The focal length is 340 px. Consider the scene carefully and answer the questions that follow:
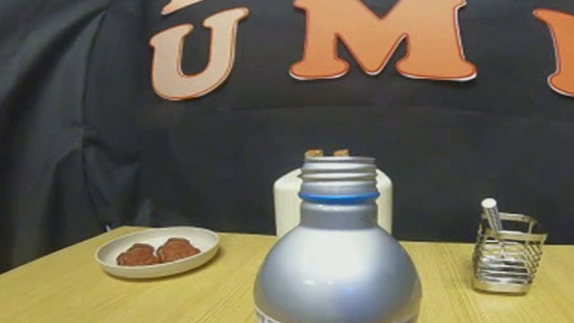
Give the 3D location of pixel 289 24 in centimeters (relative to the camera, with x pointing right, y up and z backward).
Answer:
(-0.5, 35.6, -69.0)

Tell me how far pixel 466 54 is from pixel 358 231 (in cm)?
61.1

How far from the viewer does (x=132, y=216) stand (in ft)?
2.955

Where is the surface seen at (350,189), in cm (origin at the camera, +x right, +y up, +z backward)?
(2.1, -1.1, -11.1)

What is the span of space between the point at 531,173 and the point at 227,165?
64.7 centimetres

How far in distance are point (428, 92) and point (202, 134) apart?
0.510 metres

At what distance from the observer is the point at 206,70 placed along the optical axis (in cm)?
78.3

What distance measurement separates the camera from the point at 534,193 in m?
0.512

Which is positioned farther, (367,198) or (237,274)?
(237,274)

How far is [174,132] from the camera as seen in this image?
82.6 centimetres

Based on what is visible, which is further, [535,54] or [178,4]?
[178,4]

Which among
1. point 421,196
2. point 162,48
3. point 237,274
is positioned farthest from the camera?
point 162,48

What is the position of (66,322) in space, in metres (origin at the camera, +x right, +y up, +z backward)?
(-0.269, -0.191, -0.281)

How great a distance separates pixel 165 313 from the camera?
317mm

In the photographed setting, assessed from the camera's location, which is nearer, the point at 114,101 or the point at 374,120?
the point at 374,120

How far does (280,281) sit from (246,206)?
2.146 ft

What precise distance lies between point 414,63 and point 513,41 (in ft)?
0.721

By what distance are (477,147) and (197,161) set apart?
0.621m

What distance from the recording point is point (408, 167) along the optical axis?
612mm

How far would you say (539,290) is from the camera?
0.287 metres

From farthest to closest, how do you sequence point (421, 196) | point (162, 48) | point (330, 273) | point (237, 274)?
point (162, 48)
point (421, 196)
point (237, 274)
point (330, 273)

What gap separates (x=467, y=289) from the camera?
32.5cm

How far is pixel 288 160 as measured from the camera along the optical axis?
27.83 inches
